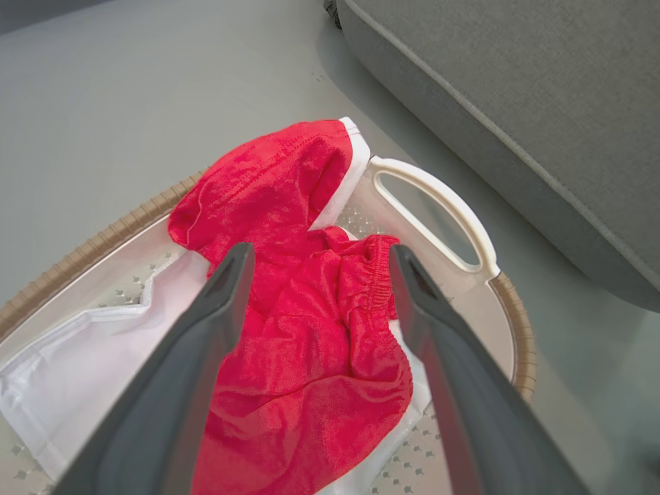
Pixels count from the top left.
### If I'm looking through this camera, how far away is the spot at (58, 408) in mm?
Around 179 millimeters.

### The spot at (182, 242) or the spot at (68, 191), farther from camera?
The spot at (68, 191).

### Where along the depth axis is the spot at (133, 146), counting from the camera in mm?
Around 351 millimeters.

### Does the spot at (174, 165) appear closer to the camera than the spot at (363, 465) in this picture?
No.

